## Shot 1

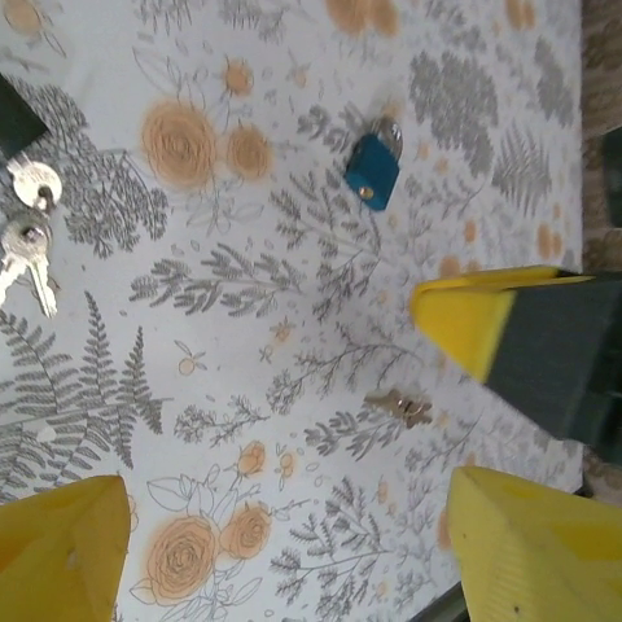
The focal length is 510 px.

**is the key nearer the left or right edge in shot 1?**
left

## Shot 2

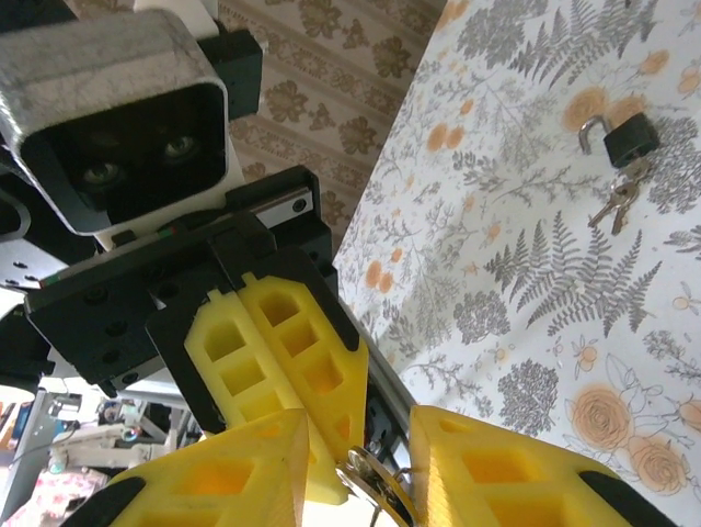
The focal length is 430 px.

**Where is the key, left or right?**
right

